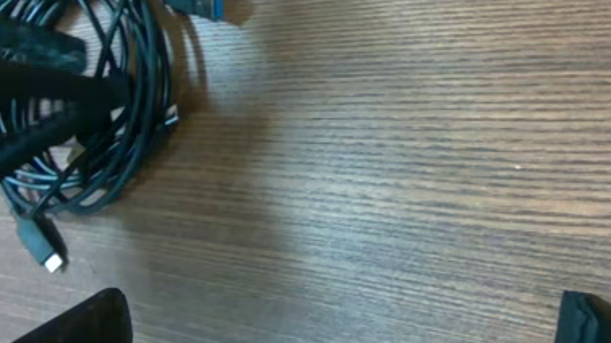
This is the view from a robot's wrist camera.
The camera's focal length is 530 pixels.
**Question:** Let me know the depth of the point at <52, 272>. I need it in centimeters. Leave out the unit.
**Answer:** 27.7

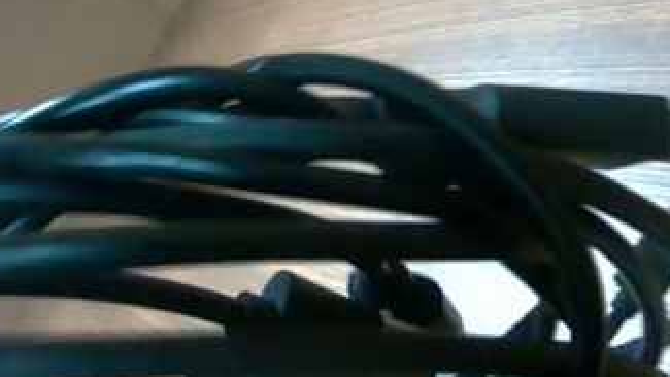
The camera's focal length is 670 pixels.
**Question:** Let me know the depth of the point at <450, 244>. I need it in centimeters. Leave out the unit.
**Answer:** 8.3

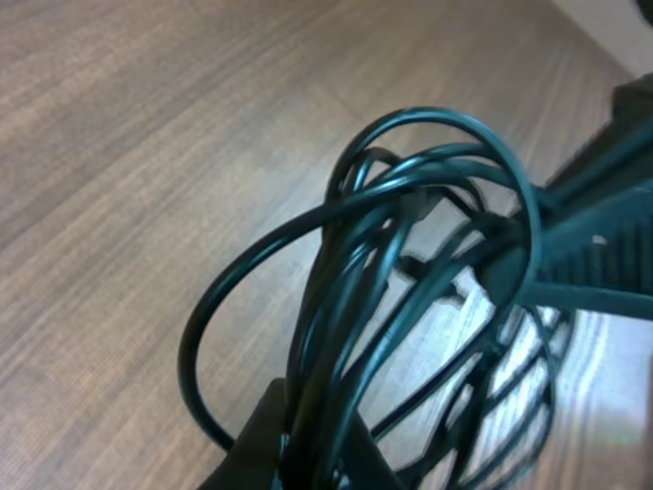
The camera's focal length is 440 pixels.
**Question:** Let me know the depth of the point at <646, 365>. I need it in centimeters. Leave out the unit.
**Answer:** 43.7

